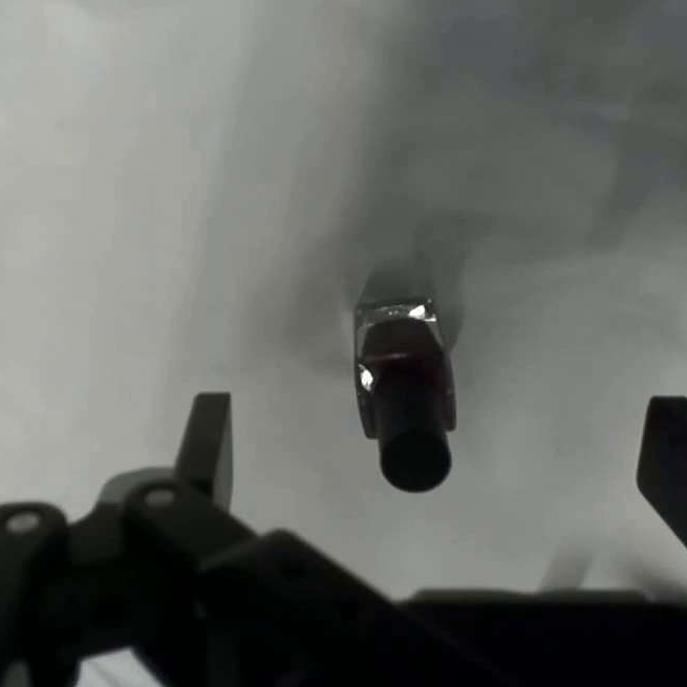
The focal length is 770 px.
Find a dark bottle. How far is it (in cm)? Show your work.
Location: (400, 341)
Endpoints: (355, 387), (453, 380)
Size in the image = √((453 − 355)² + (387 − 380)²) = 98 px
Real size ≈ 2.7 cm
Distance from the camera = focal length × real size ÷ size in the image = 770 × 2.7 ÷ 98 = 21.2 cm
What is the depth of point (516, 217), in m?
0.241
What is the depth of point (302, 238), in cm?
24.8
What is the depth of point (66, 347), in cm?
26.7
